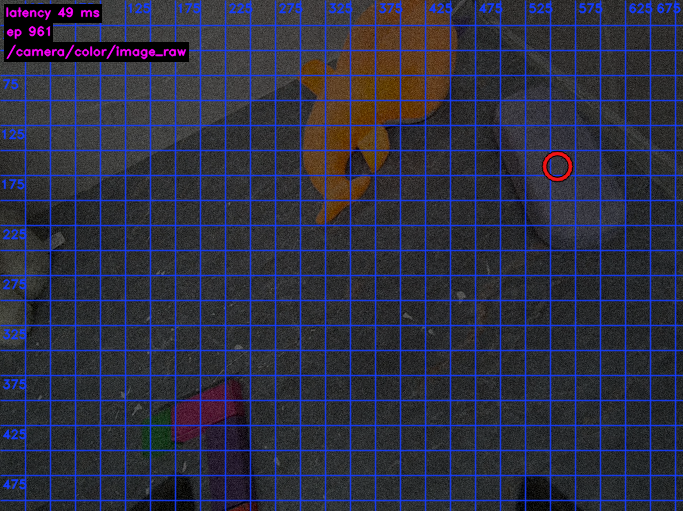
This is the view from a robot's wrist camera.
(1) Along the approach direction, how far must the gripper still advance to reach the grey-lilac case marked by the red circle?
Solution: Estimated 217 mm.
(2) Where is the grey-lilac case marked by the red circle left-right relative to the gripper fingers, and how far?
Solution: 153 mm to the right, more or less.
